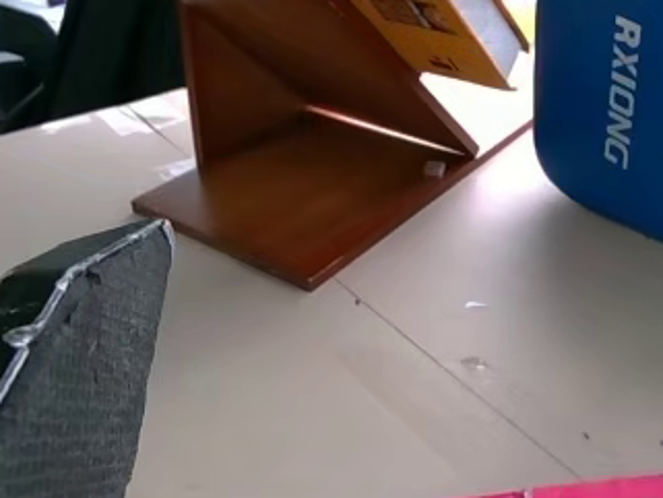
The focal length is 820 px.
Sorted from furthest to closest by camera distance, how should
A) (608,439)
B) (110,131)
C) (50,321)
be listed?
(110,131) → (608,439) → (50,321)

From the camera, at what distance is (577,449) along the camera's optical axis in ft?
1.17

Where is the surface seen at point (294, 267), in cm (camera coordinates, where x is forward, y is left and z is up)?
(47.5, 2.1, -1.0)

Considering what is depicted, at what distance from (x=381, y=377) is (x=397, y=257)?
0.333ft

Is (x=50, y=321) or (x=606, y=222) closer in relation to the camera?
(x=50, y=321)

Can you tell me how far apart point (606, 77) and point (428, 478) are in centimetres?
25.0

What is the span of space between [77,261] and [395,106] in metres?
0.48

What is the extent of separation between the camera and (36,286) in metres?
0.08

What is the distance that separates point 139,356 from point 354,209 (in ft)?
1.43

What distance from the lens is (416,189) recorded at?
539 mm

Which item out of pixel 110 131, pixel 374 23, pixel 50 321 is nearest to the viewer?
pixel 50 321

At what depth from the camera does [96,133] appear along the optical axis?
0.68 m

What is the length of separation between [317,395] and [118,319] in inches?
12.63

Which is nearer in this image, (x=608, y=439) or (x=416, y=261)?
(x=608, y=439)

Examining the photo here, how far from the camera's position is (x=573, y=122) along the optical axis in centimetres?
48.4

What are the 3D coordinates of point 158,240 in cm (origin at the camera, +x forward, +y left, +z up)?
(10.0, 2.1, 0.1)

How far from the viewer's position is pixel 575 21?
461 mm

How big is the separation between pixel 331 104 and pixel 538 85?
18.3cm

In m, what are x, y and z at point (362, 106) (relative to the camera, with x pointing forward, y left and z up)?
(0.590, -0.023, 0.104)

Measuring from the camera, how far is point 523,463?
1.163ft

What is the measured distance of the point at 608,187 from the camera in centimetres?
48.2

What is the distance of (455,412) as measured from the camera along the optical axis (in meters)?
0.38
